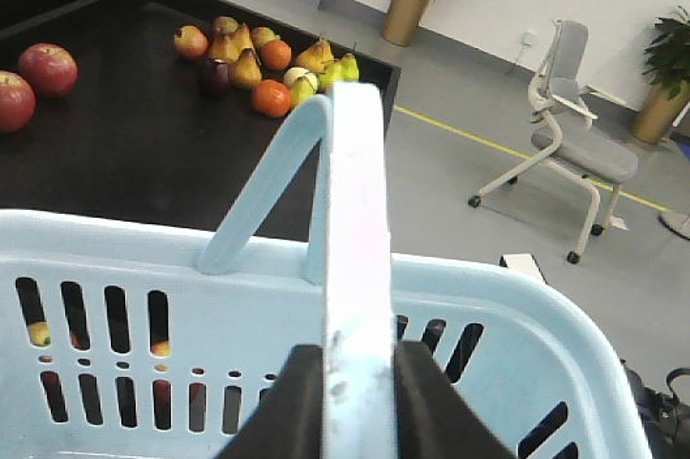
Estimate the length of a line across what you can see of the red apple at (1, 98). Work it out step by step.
Real size ≈ 9.2 cm
Endpoints: (1, 71), (1, 132)
Size in the image = 132 - 71 = 61 px
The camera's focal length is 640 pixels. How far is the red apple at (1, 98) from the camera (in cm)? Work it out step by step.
Distance = focal length × real size / size in the image = 640 × 9.2 / 61 = 96.5 cm
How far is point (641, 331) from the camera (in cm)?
275.4
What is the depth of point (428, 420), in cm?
8.8
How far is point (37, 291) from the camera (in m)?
0.272
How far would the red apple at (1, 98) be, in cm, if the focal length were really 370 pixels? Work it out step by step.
Distance = focal length × real size / size in the image = 370 × 9.2 / 61 = 55.8 cm
